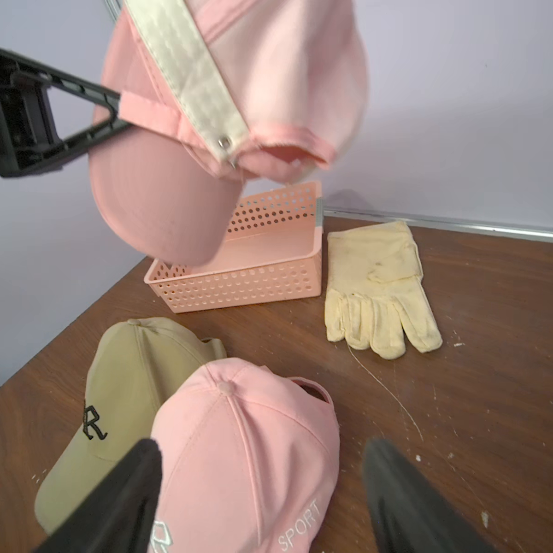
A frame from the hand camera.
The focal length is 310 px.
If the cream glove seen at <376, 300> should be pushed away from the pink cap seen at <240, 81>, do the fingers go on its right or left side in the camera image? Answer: Left.
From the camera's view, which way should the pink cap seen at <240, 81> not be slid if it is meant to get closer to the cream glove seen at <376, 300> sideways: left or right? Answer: Left.
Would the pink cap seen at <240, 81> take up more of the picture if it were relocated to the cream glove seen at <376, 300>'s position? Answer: No.
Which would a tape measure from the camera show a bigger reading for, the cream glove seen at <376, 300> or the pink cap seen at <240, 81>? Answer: The cream glove.
